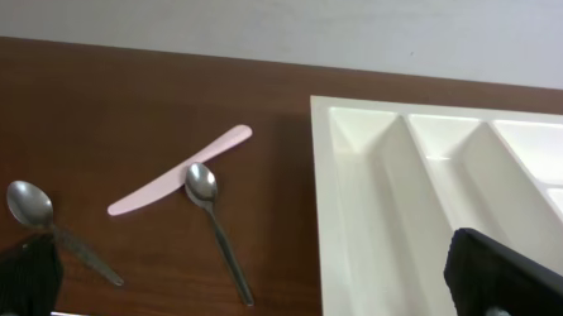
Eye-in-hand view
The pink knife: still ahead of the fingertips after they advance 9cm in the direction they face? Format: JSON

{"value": true}

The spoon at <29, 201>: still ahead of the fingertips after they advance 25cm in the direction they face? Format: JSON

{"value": false}

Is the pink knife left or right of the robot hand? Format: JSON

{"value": "left"}

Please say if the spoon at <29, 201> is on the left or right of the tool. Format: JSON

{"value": "left"}

